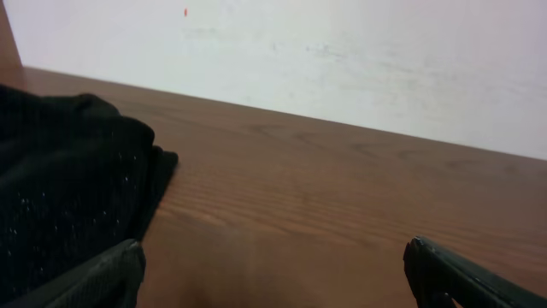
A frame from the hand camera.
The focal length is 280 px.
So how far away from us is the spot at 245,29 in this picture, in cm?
~52.7 cm

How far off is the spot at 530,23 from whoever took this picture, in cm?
~50.2 cm

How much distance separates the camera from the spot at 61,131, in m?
~0.273 m

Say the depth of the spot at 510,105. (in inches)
~22.9 in

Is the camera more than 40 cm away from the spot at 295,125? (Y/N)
Y

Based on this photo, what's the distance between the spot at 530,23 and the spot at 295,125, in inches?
~18.3 in

